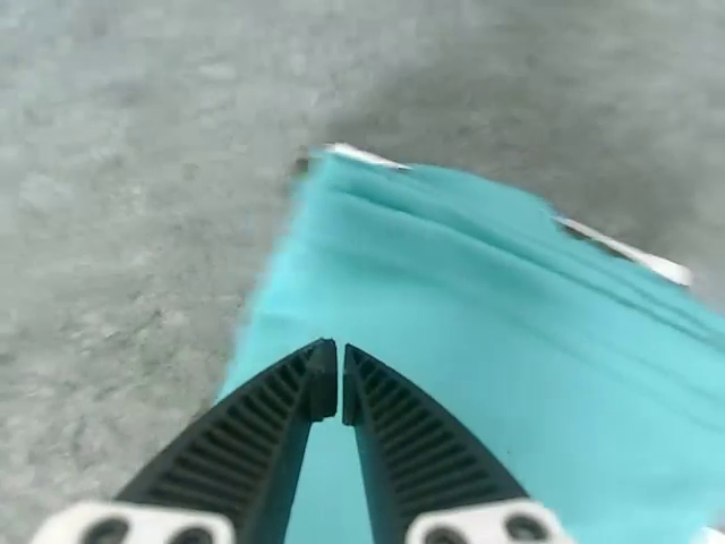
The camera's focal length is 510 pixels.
Prompt: What is the distance between the camera and pixel x=198, y=348, in cm?
Response: Depth: 20.5 cm.

Prompt: Depth reading at pixel x=40, y=196, in cm?
Response: About 19.6 cm.

Prompt: Please report the distance between the lens and pixel x=20, y=83. In cm, please.
Response: Approximately 19.0 cm.

